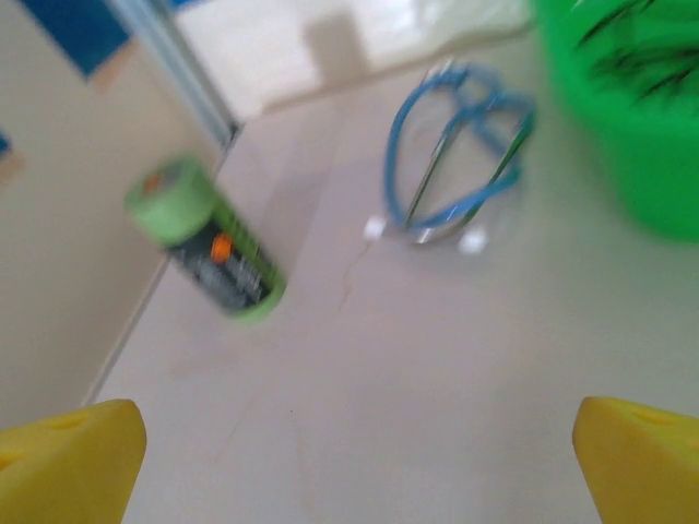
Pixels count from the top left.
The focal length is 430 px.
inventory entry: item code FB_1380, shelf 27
Which is closer: the blue stethoscope seen at (x=392, y=164), the can seen at (x=208, y=246)?
the can
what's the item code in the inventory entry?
the item code is FB_1380.
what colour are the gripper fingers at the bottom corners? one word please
yellow
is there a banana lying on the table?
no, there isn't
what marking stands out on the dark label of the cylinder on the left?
an orange spot
